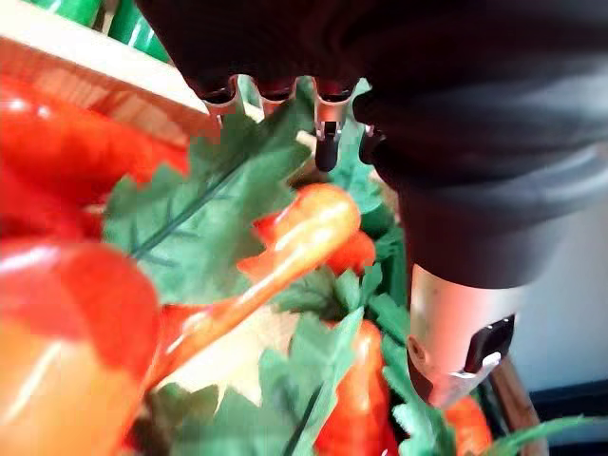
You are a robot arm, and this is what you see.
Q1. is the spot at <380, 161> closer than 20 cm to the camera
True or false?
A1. true

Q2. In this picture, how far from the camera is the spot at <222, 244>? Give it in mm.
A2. 85

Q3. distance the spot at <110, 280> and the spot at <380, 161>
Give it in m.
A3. 0.060

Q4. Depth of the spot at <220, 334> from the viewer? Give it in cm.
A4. 10.7

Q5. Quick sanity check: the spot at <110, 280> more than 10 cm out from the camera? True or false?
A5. false

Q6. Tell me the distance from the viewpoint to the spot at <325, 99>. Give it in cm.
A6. 12.0

